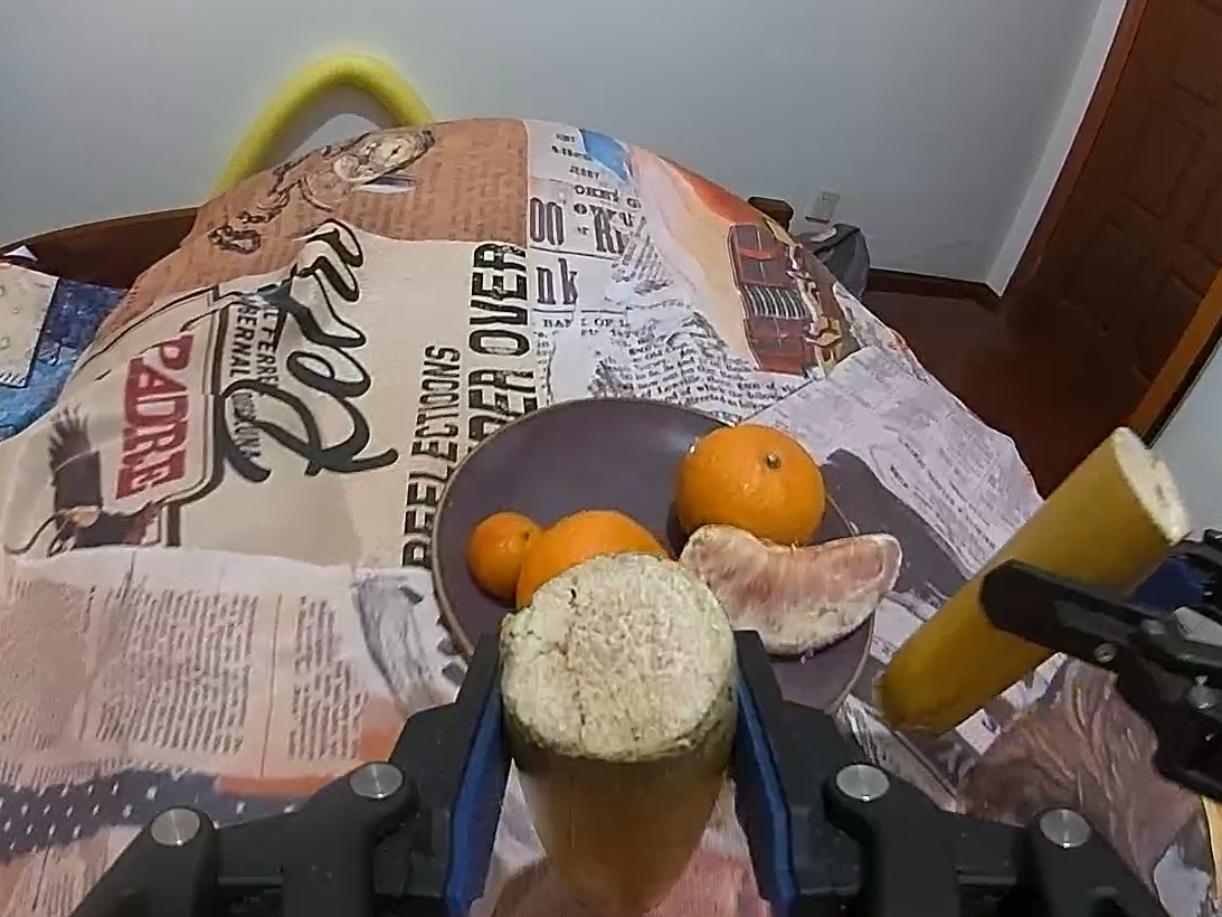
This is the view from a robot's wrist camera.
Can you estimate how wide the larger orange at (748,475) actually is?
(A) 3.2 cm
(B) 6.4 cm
(B)
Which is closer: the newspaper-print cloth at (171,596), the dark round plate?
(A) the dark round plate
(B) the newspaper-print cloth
(B)
